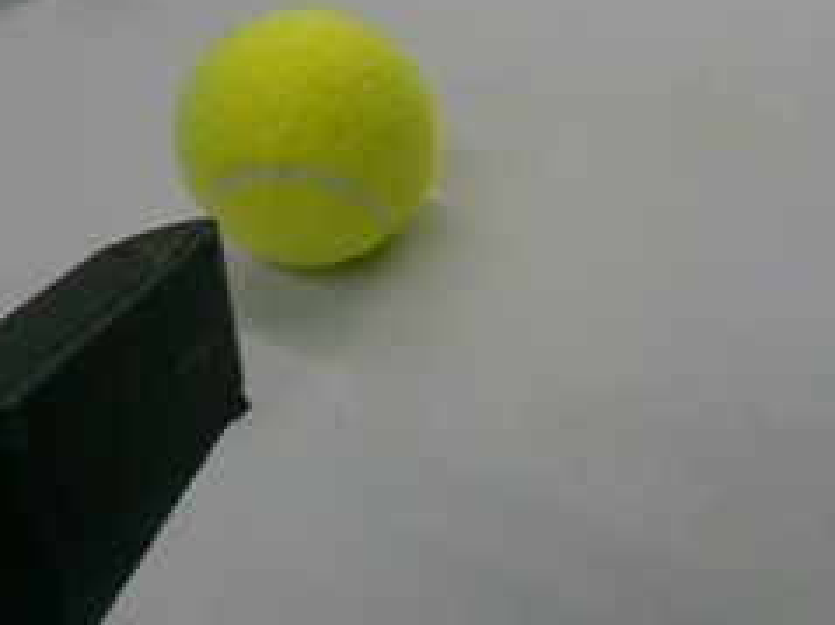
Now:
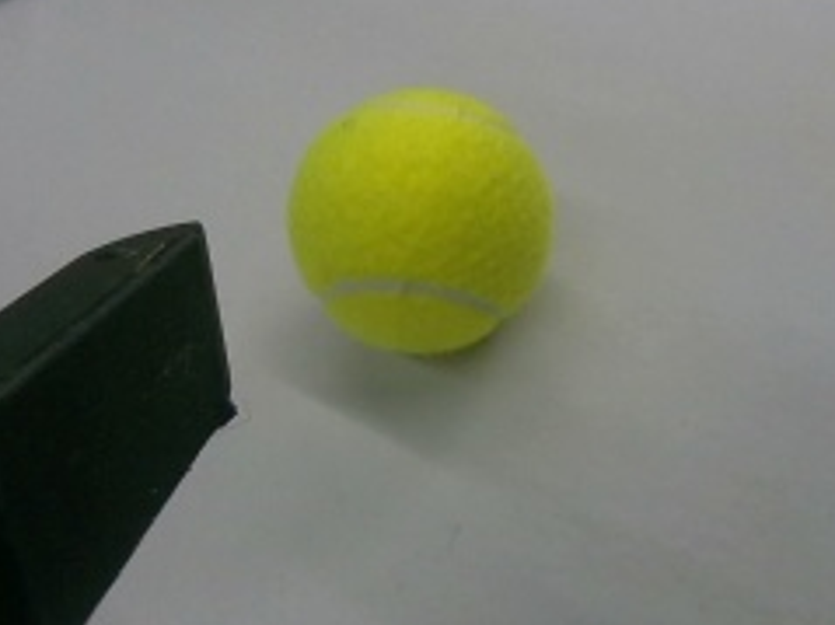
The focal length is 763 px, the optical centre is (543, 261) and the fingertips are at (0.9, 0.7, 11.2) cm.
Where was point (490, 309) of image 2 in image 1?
[370, 202]
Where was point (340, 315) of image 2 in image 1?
[224, 213]
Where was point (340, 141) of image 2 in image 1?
[217, 46]
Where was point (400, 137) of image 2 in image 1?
[272, 34]
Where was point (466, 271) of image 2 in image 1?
[340, 154]
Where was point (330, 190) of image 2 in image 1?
[207, 88]
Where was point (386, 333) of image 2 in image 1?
[268, 228]
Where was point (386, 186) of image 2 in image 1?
[257, 75]
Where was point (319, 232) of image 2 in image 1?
[197, 127]
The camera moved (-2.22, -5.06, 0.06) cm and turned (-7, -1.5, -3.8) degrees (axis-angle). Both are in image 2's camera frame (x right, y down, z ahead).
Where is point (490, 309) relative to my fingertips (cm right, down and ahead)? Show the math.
In image 1: (370, 202)
Lens distortion: small
Without the rotation = (370, 202) rotated by (7, 1.5, 3.8) degrees = (395, 97)
Disparity in y = 97 - 309 = -212 px
Pixels from centre = 97 - 261 = -164 px
Depth = (focal length · move down - pixels from centre · move ahead) / disparity = (763 · (-5.06) - (-164) · 0.06) / (-212) = (-3860.78 - (-9.84)) / (-212) = -3850.94 / (-212) = 18.2 cm
Right of the camera = (x - centre x) · depth / focal length = (490 - 543) · 18.2 / 763 = -1.3 cm
Down from the camera = (y - centre y) · depth / focal length = (309 - 261) · 18.2 / 763 = 1.1 cm
From the fingertips = (right, down, depth) - fingertips = (-1.3, 1.1, 18.2) - (0.9, 0.7, 11.2) = (-2.2, 0.4, 7.0) cm
Is that point where the fingertips would close? no
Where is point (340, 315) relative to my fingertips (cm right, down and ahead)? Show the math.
In image 1: (224, 213)
Lens distortion: small
Without the rotation = (224, 213) rotated by (7, 1.5, 3.8) degrees = (249, 99)
Disparity in y = 99 - 315 = -216 px
Pixels from centre = 99 - 261 = -162 px
Depth = (focal length · move down - pixels from centre · move ahead) / disparity = (763 · (-5.06) - (-162) · 0.06) / (-216) = (-3860.78 - (-9.72)) / (-216) = -3851.06 / (-216) = 17.8 cm
Right of the camera = (x - centre x) · depth / focal length = (340 - 543) · 17.8 / 763 = -4.7 cm
Down from the camera = (y - centre y) · depth / focal length = (315 - 261) · 17.8 / 763 = 1.3 cm
From the fingertips = (right, down, depth) - fingertips = (-4.7, 1.3, 17.8) - (0.9, 0.7, 11.2) = (-5.6, 0.6, 6.6) cm
Is that point where the fingertips would close? no
